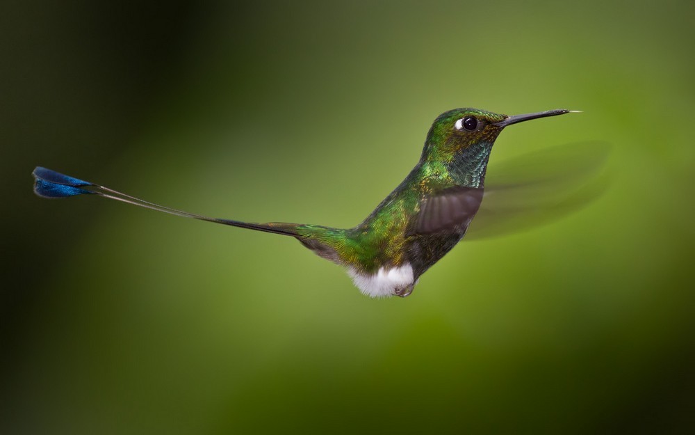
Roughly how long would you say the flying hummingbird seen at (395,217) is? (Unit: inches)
4.3in
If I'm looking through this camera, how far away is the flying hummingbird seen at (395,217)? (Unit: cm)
24.0cm
